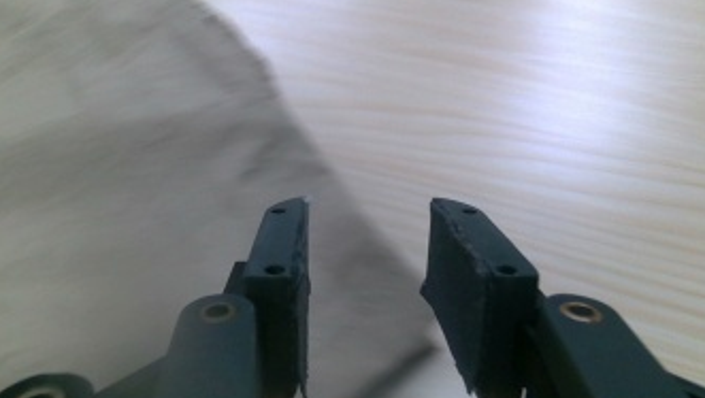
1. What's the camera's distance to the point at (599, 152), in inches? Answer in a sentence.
Relative to the camera, the point at (599, 152) sits at a depth of 8.8in.
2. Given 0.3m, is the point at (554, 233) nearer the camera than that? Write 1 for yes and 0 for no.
1
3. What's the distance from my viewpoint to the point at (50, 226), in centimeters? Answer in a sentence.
The point at (50, 226) appears at a camera distance of 19.0cm.
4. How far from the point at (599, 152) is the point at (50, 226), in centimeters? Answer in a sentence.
The distance separating the point at (50, 226) and the point at (599, 152) is roughly 24.9cm.
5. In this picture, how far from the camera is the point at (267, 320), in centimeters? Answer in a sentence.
The point at (267, 320) has a depth from the camera of 7.5cm.
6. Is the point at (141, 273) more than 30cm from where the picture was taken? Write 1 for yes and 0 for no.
0
